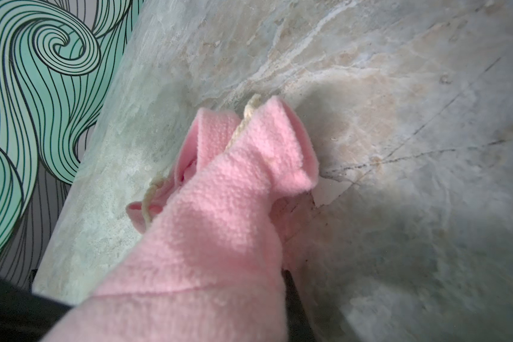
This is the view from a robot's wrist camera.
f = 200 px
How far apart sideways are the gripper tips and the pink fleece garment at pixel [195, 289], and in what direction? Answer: Probably 2.2 cm left.
